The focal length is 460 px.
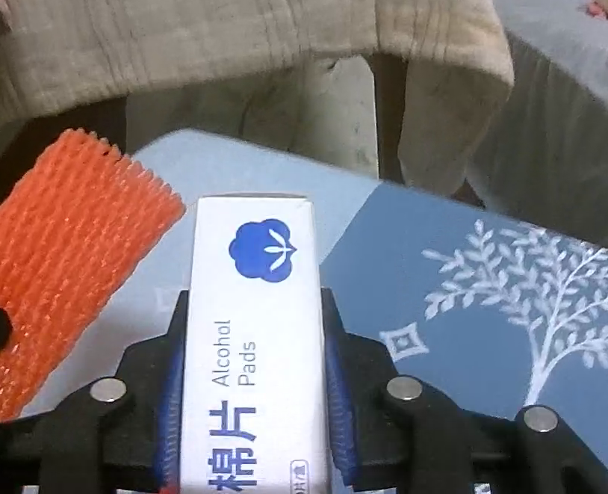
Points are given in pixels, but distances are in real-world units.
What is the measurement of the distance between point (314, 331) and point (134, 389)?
0.134ft

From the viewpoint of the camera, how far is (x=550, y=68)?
0.77 meters

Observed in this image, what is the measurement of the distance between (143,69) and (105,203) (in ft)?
1.45

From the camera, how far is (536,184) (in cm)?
91.2

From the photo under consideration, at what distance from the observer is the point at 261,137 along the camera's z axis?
1.47 meters

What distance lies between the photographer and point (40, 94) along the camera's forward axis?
1.785 ft

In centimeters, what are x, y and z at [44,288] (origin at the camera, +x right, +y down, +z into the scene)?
(-9.7, 1.8, 15.4)

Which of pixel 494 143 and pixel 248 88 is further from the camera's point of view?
pixel 248 88

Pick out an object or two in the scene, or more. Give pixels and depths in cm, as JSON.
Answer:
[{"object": "table", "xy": [553, 319], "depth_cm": 27.4}, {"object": "white alcohol pad box", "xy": [255, 394], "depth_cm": 9.3}]

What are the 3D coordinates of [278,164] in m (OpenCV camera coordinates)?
(-0.024, -0.079, 0.435)

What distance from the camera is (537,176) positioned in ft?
2.96

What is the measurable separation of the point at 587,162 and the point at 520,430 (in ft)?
2.65

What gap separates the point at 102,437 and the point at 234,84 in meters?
1.87

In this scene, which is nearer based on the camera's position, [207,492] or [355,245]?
[207,492]

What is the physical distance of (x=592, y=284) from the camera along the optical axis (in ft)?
0.94

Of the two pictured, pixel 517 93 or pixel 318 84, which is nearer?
pixel 517 93

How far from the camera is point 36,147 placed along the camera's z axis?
141.2 cm

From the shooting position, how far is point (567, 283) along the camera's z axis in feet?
0.95
